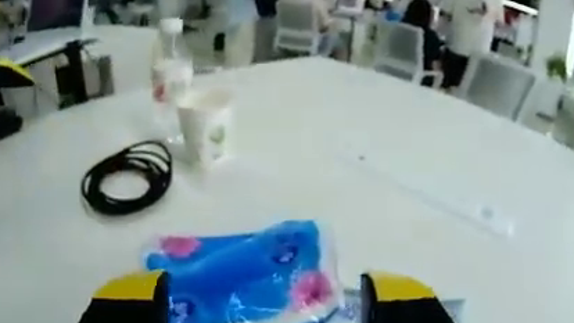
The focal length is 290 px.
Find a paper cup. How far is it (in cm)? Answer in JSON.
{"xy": [205, 110], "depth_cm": 32.2}
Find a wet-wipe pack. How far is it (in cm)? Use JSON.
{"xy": [258, 284], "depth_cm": 19.4}
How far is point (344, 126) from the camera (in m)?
0.492
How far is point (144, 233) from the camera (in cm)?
25.3
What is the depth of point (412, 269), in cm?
22.2
